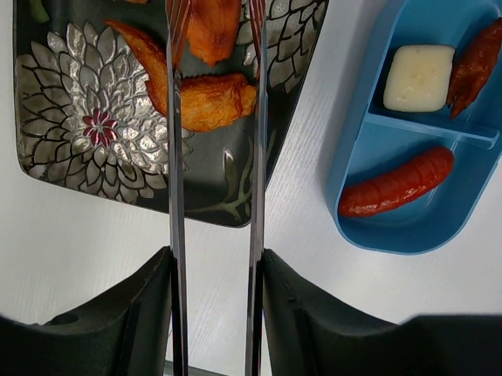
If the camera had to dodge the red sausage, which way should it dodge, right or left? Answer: left
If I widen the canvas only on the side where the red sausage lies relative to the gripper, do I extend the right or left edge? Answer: right
